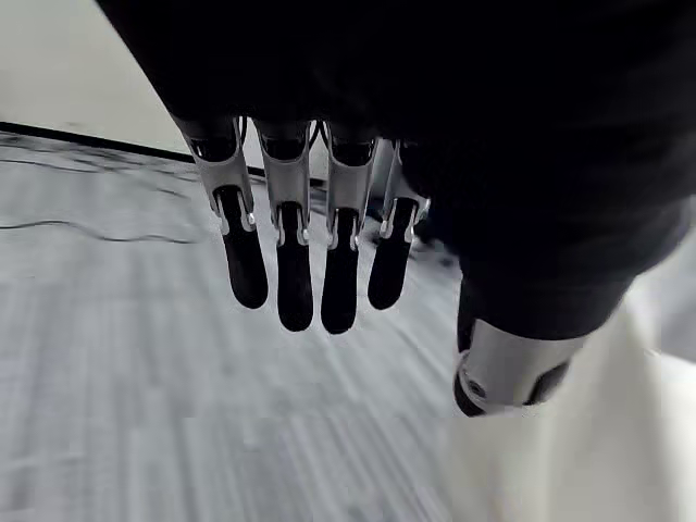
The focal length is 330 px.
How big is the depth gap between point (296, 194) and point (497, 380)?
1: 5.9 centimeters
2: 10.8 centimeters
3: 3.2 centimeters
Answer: 1
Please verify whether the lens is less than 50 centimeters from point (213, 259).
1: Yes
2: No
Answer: 2
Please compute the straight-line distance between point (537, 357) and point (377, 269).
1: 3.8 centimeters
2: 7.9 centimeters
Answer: 2
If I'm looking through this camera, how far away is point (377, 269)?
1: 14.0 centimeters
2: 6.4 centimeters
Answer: 1
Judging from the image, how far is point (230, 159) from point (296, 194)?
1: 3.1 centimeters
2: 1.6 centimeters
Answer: 1
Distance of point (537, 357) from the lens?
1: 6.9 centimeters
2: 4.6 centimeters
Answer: 1
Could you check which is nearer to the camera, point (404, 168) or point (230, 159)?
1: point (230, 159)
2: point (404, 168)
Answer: 2
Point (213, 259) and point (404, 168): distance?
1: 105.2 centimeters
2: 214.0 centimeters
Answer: 1
